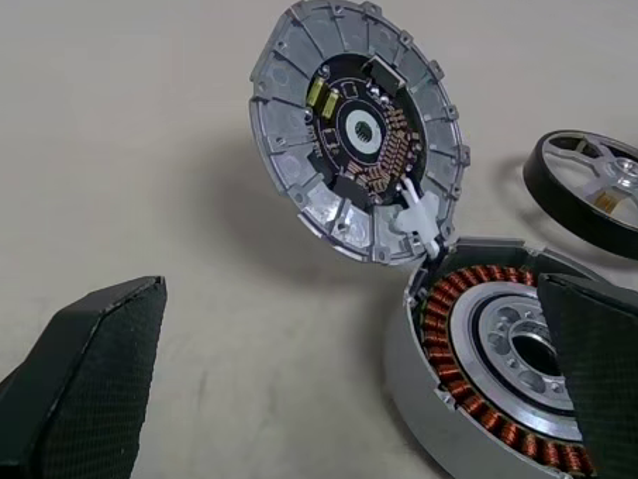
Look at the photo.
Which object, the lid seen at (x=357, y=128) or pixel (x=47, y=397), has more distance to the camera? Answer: the lid seen at (x=357, y=128)
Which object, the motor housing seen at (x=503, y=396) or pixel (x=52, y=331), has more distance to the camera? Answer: the motor housing seen at (x=503, y=396)
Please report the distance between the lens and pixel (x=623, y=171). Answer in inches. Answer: 10.6 in
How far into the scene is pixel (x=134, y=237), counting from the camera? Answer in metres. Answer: 0.195 m
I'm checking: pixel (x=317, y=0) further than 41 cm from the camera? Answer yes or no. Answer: no
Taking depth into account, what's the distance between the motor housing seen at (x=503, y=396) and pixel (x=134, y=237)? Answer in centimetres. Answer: 13.0 cm
